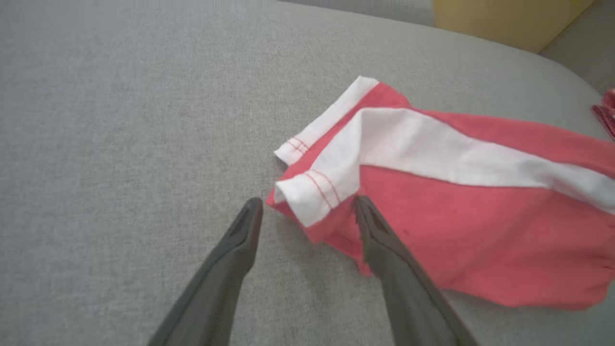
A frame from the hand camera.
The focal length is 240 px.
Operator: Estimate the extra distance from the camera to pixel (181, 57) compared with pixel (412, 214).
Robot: 6.4 centimetres
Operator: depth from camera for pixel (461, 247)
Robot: 13.1 centimetres
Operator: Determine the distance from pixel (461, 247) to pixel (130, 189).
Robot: 19.3 centimetres
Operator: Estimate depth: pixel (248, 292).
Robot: 12.6 centimetres
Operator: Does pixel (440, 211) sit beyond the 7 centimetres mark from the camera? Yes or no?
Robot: Yes
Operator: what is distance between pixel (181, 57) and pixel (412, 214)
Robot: 21.4 centimetres
